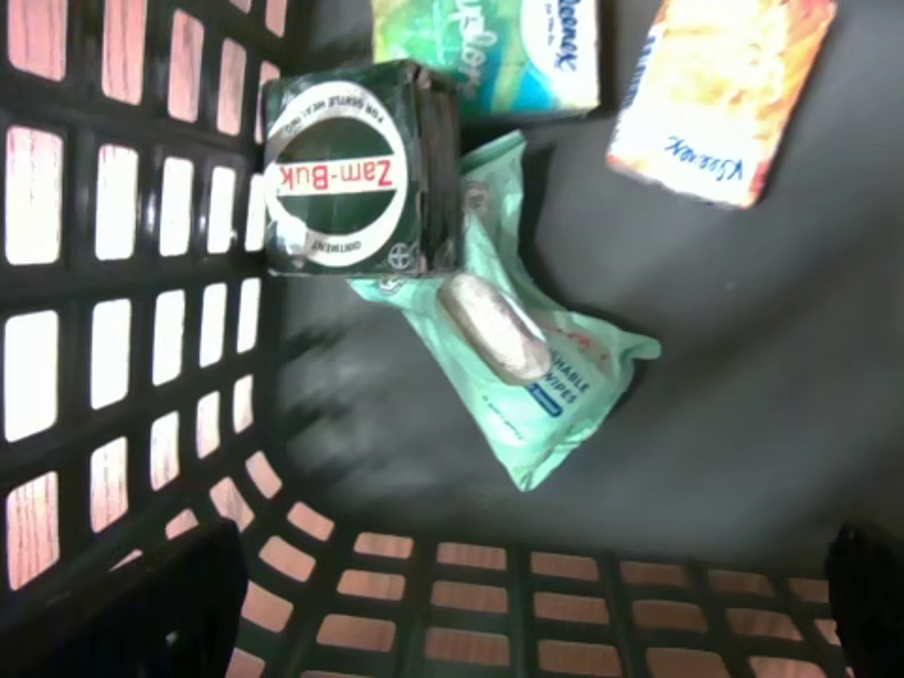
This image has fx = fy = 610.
Operator: What forward advance puts the fingertips level with the teal packet @ (513, 48)? Measure in centimeters.
Robot: 14.9
Operator: left/right + up/down from the gripper's centerline to the snack bag @ (729, 49)
Measure in centimeters. Use signs: + is left and up.
Robot: [-6.6, 7.0]
Operator: how much do we translate the arm in the plane perpendicular to the gripper's axis to target the teal packet @ (513, 48)
Measure in centimeters. Count left and up as positive.
Robot: [0.6, 7.0]
Operator: Is it an upward or downward move in the gripper's image to point at the dark green Zam-Buk box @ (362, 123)?
Robot: up
Operator: Does the dark green Zam-Buk box lie on the left-hand or right-hand side of the gripper?
Robot: left
Operator: Does the TCP fall short of the dark green Zam-Buk box after 20 cm along its heading? Write 1 for yes and 0 for no.
Robot: 0
